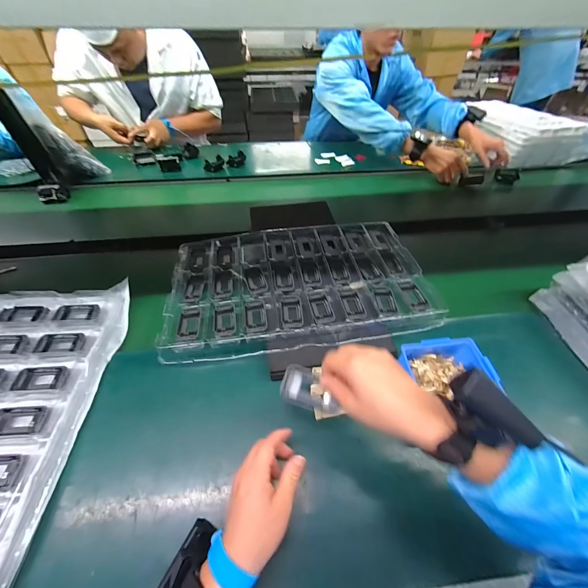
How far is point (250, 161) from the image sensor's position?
1.013 m

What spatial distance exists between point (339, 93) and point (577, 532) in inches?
46.94

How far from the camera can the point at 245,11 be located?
137.1 centimetres

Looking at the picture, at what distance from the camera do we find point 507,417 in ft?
0.708

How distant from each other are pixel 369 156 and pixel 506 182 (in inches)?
20.50

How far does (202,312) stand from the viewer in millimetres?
485

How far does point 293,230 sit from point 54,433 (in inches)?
21.84

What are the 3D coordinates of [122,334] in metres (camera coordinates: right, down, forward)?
(-0.317, 0.076, 0.492)

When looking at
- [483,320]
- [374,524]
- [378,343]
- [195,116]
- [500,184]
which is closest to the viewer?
[374,524]

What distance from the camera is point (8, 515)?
0.298 metres

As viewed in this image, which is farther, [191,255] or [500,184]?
[500,184]

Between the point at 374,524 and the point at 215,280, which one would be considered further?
the point at 215,280

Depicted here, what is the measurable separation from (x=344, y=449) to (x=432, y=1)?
5.676 ft

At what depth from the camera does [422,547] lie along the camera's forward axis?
306 mm

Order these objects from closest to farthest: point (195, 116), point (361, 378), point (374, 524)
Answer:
point (361, 378), point (374, 524), point (195, 116)

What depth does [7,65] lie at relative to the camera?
1572 millimetres

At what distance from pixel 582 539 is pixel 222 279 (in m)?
0.556

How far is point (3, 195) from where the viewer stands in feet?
3.099

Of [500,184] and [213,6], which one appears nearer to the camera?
[500,184]

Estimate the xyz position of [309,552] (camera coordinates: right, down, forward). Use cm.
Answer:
(2.0, 32.9, 33.8)

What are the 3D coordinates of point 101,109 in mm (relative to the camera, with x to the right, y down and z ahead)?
(-770, -736, 1060)

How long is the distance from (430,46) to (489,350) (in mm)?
2625

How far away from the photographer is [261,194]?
96.9 centimetres
